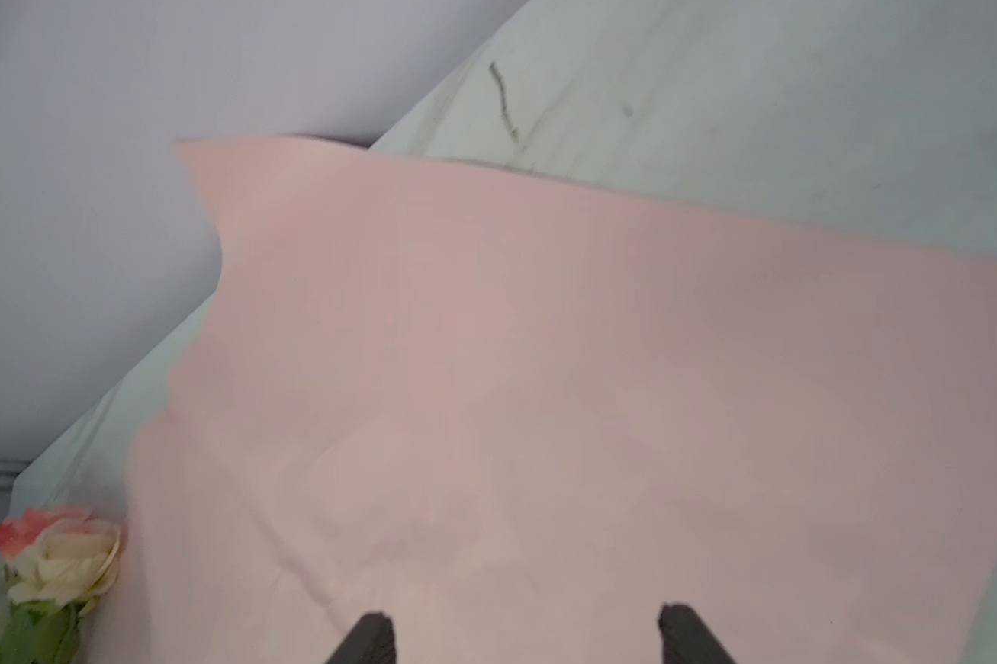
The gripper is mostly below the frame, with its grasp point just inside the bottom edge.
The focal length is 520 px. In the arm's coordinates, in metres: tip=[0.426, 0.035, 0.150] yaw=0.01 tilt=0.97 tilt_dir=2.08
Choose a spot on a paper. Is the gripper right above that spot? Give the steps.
Paper: pixel (532, 408)
Spot straight below the gripper: (714, 582)
Error right in the picture ≈ -0.079 m
Error up in the picture ≈ 0.075 m
Picture right, in the arm's axes = (cos(yaw), sin(yaw)) = (cos(0.01), sin(0.01)) = (1.000, 0.010)
Picture up, in the arm's axes = (-sin(yaw), cos(yaw)) = (-0.010, 1.000)
Move = error right * picture right + error up * picture up = -0.079 * (1.000, 0.010) + 0.075 * (-0.010, 1.000) = (-0.080, 0.074) m
Target = tip + move = (0.426, 0.035) + (-0.080, 0.074) = (0.346, 0.109) m
Distance to move = sqrt((-0.080)^2 + 0.074^2) = 0.109 m
Lined up (within 0.02 m)? 0.109 >= 0.02, so no
